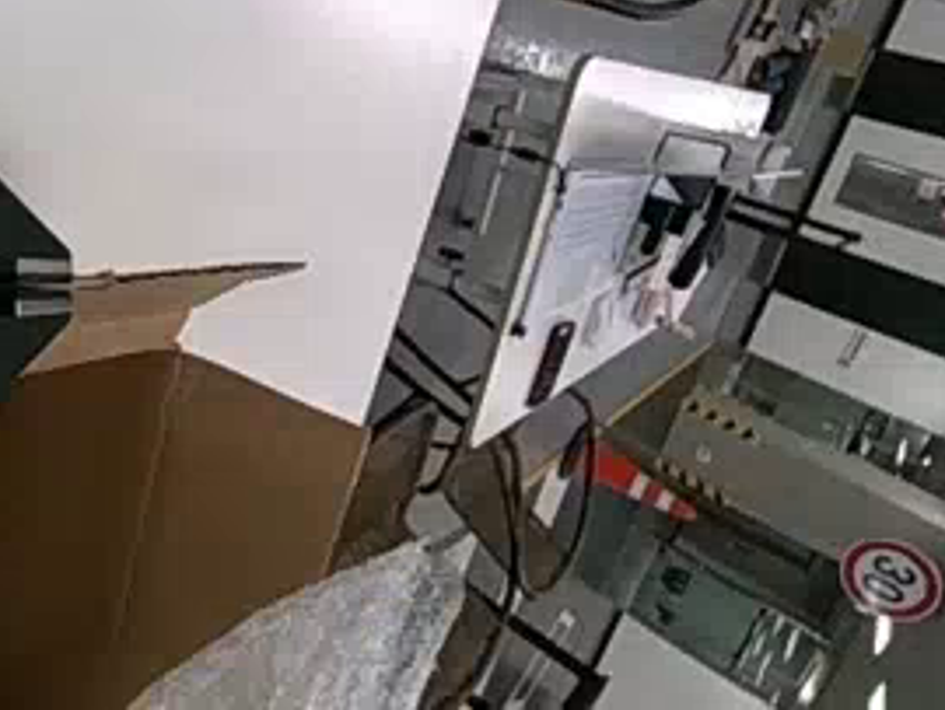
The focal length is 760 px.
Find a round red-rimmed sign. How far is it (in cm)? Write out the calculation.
Location: (887, 571)
Edge pixels: (892, 543), (892, 620)
Span in the image = 620 - 543 = 77 px
Actual span: about 42.7 cm
Distance = focal length * actual span / span in the image = 760 * 42.7 / 77 = 421.5 cm
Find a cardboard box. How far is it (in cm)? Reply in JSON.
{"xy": [169, 477], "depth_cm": 26.5}
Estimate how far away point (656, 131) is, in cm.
125.5
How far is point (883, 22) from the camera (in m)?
7.924
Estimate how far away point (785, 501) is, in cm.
724.7
